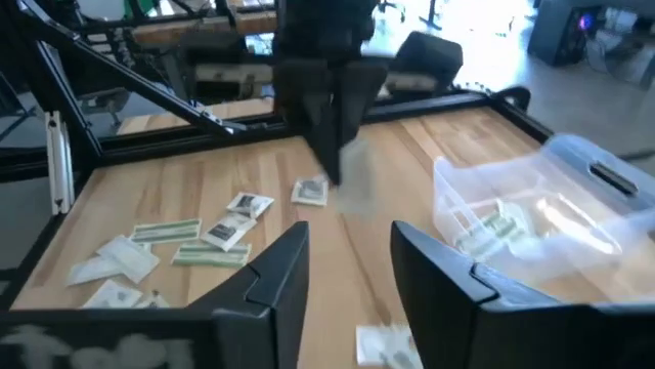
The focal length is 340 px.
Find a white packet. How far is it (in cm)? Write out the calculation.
Location: (223, 235)
Opposite edges: (214, 244), (243, 215)
Size in pixels = sqrt((243 - 214)^2 + (244 - 215)^2) = 41 px
True size: about 5.2 cm
Depth = focal length * true size / size in pixels = 340 * 5.2 / 41 = 43.1 cm
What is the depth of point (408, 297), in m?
0.090
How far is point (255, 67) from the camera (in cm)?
21.7
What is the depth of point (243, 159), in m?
0.549
